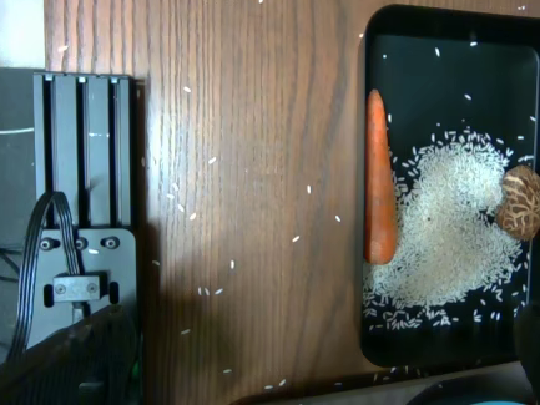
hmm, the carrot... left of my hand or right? With the gripper as reference, the carrot sits to the right.
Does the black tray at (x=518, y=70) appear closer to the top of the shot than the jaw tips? Yes.
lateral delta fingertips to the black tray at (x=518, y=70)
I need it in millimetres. The horizontal offset in the image from the tool tip to the black tray is 168 millimeters right.
